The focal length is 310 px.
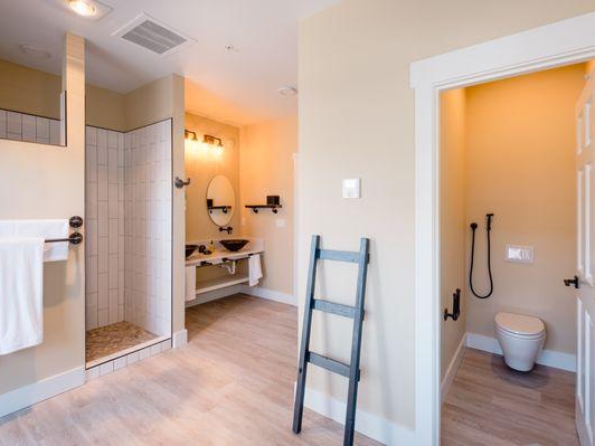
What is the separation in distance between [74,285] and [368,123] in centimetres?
248

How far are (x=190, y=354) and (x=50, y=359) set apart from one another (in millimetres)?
1041

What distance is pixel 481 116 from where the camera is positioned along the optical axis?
2.88 m

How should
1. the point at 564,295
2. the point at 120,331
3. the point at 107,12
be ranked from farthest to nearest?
the point at 120,331 → the point at 564,295 → the point at 107,12

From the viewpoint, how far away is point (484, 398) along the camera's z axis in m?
2.16

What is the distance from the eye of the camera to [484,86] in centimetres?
283

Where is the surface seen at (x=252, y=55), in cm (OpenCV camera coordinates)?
(-39, -146, 268)

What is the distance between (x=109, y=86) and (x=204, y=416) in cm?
333

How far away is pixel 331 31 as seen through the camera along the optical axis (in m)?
1.96

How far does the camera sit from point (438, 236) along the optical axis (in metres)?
1.60

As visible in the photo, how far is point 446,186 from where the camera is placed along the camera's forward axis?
227 cm

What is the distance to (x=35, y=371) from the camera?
7.42 ft

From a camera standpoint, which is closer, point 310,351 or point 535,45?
point 535,45

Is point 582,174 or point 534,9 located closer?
point 534,9

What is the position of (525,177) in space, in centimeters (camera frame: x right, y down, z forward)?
(206, -41, 268)

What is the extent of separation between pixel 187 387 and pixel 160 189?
1848 millimetres

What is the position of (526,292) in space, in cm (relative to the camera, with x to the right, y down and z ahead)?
(208, 63, 269)

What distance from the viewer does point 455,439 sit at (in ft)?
5.81

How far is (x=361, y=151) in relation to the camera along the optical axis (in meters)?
1.82

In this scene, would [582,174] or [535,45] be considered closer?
[535,45]

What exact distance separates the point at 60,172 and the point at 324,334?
226cm

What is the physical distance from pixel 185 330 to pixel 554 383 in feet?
10.8

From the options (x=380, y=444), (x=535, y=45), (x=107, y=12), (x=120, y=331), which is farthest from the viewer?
(x=120, y=331)
